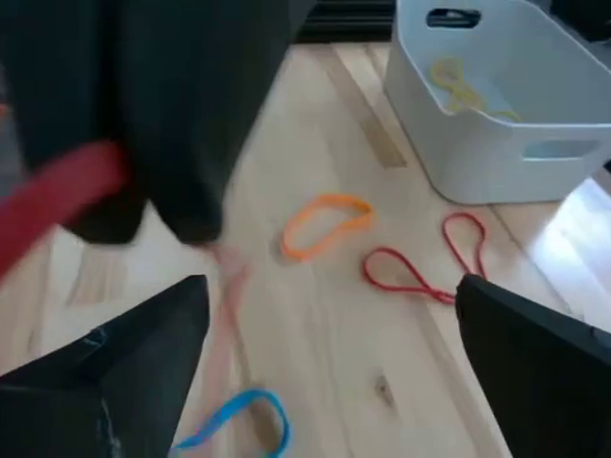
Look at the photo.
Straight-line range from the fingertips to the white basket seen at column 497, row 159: 21.7 cm.
